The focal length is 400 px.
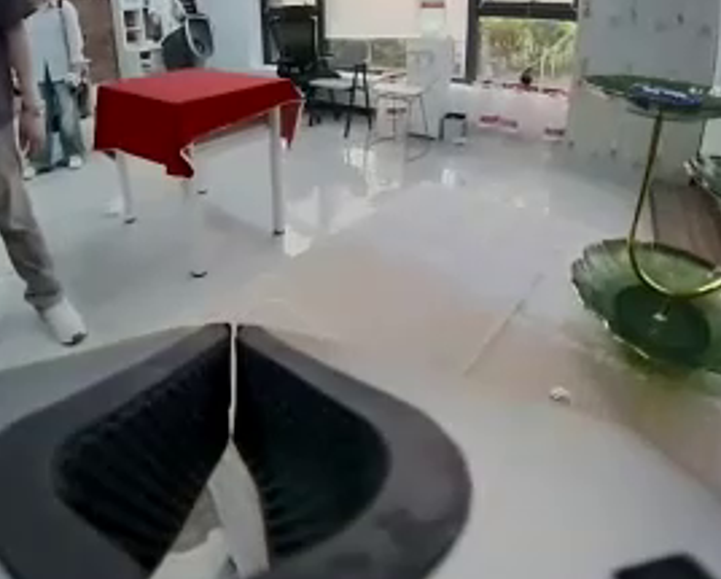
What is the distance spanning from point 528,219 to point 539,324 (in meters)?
0.260

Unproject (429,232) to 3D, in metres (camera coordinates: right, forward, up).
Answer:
(0.107, 0.652, 0.084)

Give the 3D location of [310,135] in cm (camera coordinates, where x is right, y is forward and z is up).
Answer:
(-39.3, 332.7, 129.2)

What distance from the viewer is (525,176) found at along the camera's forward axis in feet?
9.071

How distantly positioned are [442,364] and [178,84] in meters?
1.637

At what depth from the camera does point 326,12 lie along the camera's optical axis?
12.357ft

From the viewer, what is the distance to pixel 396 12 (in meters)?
3.425

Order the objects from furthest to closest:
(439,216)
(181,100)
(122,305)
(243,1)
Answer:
(243,1) → (122,305) → (181,100) → (439,216)

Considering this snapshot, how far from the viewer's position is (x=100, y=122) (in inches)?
62.22

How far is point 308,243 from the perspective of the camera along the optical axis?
2005 millimetres

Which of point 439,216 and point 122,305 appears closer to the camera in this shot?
point 439,216

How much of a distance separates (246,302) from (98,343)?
1.183 metres

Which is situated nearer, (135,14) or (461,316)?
(461,316)

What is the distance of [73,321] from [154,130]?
31.63 inches

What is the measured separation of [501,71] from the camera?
334.8 centimetres

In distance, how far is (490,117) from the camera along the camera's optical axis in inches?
122.90

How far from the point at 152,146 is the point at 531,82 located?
3.031 meters

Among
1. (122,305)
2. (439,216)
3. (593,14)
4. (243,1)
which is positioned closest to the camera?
(439,216)

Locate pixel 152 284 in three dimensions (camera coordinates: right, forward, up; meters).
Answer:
(-0.884, 1.651, -0.020)

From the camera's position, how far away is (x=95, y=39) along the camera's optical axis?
3308 mm

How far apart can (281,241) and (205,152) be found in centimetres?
65.8

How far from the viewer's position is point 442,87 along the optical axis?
3.096 m

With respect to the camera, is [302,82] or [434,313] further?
[302,82]
